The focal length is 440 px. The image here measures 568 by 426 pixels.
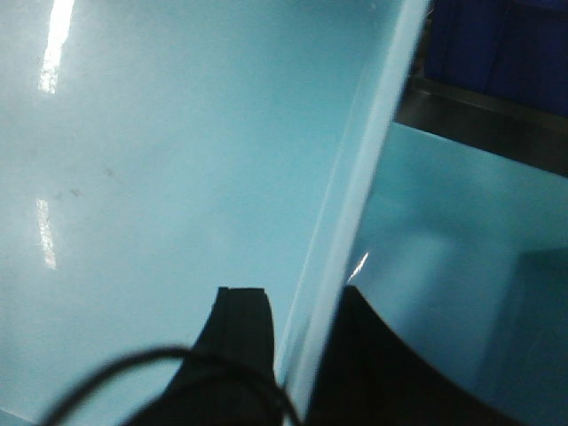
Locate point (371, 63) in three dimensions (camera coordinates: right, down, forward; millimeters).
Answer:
(28, -44, 142)

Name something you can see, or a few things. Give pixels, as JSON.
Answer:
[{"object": "looping black cable", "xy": [161, 352]}]

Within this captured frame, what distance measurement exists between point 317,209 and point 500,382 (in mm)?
236

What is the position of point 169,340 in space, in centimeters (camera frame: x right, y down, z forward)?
(-4.8, 6.0, 18.7)

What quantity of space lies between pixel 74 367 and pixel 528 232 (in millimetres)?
297

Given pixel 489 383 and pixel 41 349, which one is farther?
pixel 489 383

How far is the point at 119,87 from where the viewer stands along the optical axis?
0.183 meters

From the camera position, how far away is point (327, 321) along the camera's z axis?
8.8cm

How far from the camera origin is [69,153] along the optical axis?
186 mm

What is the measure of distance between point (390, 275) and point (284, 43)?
224 mm

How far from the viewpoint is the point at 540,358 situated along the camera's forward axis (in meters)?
0.317

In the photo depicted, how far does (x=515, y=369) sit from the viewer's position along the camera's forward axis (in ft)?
1.045

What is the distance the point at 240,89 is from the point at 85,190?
0.078 m

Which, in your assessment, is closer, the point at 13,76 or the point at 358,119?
the point at 358,119

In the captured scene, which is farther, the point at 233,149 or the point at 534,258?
the point at 534,258

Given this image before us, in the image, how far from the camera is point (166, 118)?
7.17 inches

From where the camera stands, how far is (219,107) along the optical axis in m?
0.179

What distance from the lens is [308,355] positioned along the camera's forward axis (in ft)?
0.274
